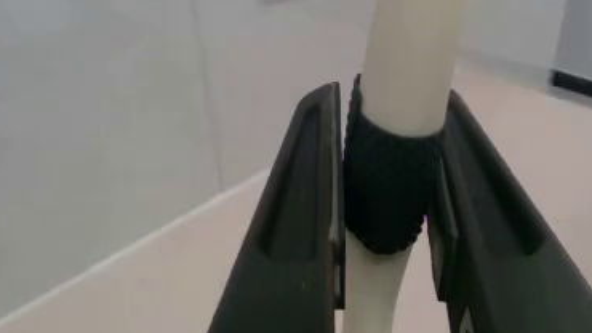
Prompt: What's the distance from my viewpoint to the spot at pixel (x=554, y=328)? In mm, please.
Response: Its depth is about 61 mm.

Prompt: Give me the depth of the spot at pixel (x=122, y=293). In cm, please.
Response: It's roughly 63.9 cm from the lens.

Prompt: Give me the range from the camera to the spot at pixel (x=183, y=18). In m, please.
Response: 0.590 m from the camera.

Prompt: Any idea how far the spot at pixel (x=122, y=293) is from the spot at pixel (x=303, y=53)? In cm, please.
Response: Around 39.0 cm.

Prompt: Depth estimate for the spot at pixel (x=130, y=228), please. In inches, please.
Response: Looks like 25.9 in.

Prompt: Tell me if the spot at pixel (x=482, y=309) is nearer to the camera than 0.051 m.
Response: no

